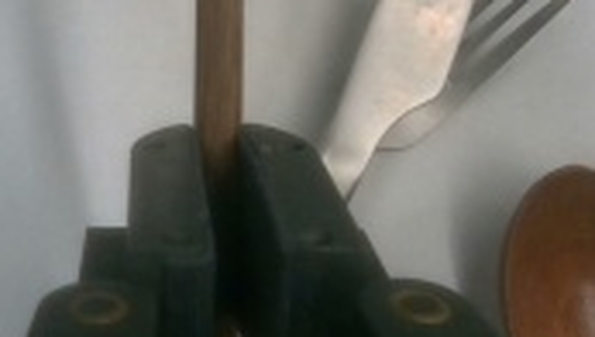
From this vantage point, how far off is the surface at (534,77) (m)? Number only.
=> 0.199
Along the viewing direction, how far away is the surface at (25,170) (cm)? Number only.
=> 15.9
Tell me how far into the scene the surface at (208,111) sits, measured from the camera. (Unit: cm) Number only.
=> 9.4
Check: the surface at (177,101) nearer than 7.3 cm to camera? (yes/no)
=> no
